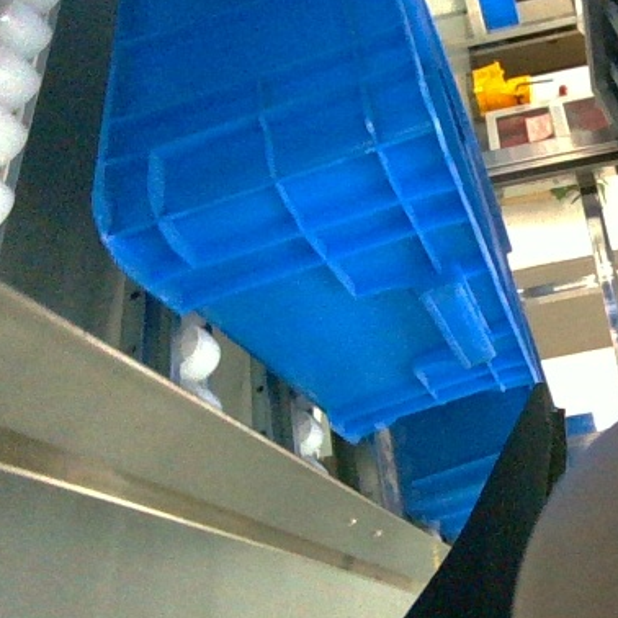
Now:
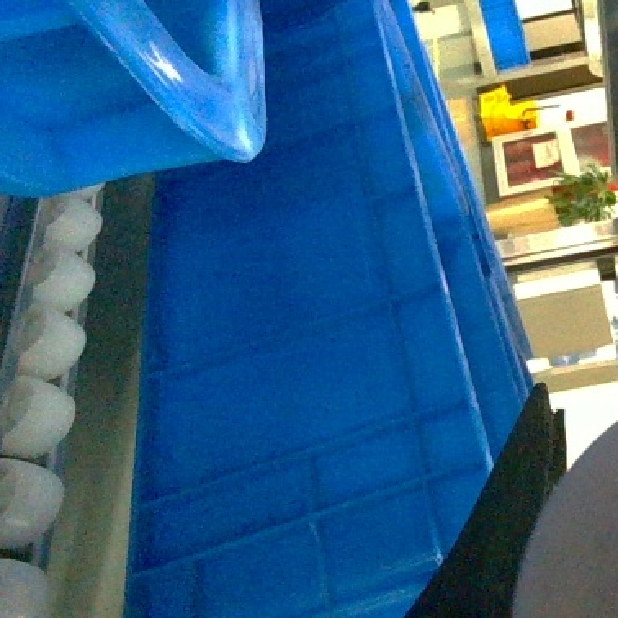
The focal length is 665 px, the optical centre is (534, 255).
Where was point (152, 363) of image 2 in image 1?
[122, 34]
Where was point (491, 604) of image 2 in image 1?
on the gripper
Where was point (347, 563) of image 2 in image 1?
[291, 145]
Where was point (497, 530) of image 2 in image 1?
on the gripper
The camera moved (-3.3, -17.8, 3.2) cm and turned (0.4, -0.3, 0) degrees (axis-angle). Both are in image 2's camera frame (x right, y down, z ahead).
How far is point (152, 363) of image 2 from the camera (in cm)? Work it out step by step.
Match in image 1: (122, 34)
Lens distortion: small
Corrected for the turn = (122, 34) rotated by (-0.4, 0.3, 0) degrees = (128, 40)
Disparity in y = 40 - 363 = -323 px
Pixels from centre = 40 - 255 = -215 px
Depth = (focal length * move down - pixels from centre * move ahead) / disparity = (665 * (-17.8) - (-215) * 3.2) / (-323) = (-11837 - (-688)) / (-323) = -11149 / (-323) = 34.5 cm
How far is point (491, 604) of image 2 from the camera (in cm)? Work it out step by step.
Match in image 1: it moves with the camera, so can't triangulate
Estimated depth ≈ 7.2 cm
